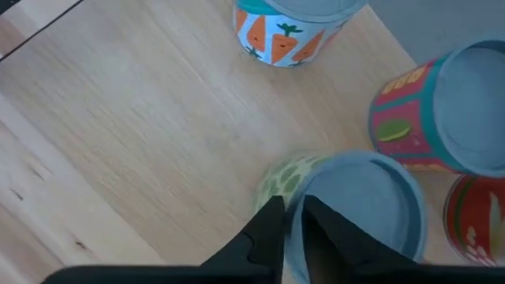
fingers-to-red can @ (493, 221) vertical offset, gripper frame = 34 mm down
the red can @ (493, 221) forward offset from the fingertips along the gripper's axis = 45 mm
